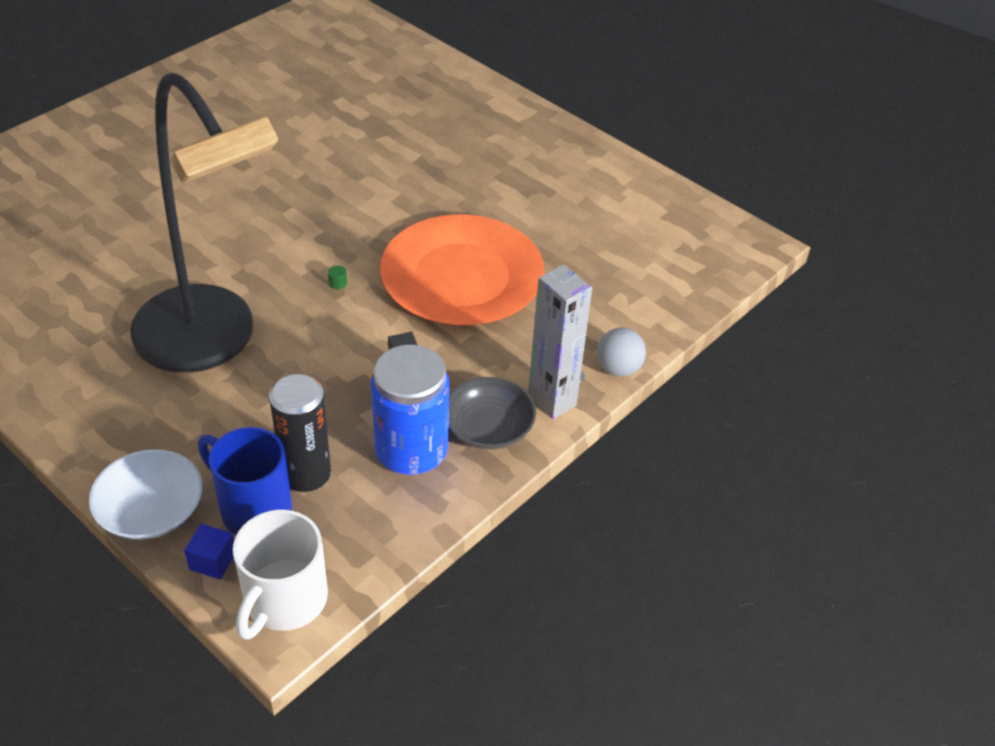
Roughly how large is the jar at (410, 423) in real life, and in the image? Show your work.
Actual span ~ 14.0 cm
Endpoints: (410, 345), (410, 473)
Apparent span = 473 - 345 = 128 px
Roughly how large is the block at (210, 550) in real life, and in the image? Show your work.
Actual span ~ 4.6 cm
Endpoints: (188, 544), (233, 558)
Apparent span = sqrt((233 - 188)**2 + (558 - 544)**2) = 47 px
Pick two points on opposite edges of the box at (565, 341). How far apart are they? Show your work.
Actual span ~ 5.6 cm
Endpoints: (532, 339), (584, 343)
Apparent span = sqrt((584 - 532)**2 + (343 - 339)**2) = 52 px
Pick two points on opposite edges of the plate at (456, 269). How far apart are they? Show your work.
Actual span ~ 20.4 cm
Endpoints: (380, 269), (543, 269)
Apparent span = 543 - 380 = 163 px
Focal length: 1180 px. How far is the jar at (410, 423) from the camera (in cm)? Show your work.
Distance = focal length * actual span / apparent span = 1180 * 14.0 / 128 = 129.1 cm
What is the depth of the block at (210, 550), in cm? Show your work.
Distance = focal length * actual span / apparent span = 1180 * 4.6 / 47 = 115.5 cm
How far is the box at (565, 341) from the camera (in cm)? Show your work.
Distance = focal length * actual span / apparent span = 1180 * 5.6 / 52 = 127.1 cm
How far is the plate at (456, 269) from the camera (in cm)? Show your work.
Distance = focal length * actual span / apparent span = 1180 * 20.4 / 163 = 147.7 cm
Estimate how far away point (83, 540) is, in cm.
204.4
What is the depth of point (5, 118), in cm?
285.9
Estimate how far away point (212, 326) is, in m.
1.382
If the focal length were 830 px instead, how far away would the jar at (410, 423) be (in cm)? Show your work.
Distance = focal length * actual span / apparent span = 830 * 14.0 / 128 = 90.8 cm
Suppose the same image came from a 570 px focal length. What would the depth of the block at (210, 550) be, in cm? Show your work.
Distance = focal length * actual span / apparent span = 570 * 4.6 / 47 = 55.8 cm
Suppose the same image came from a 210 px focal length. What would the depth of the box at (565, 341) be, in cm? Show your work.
Distance = focal length * actual span / apparent span = 210 * 5.6 / 52 = 22.6 cm
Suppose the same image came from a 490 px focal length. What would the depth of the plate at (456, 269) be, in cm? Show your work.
Distance = focal length * actual span / apparent span = 490 * 20.4 / 163 = 61.3 cm
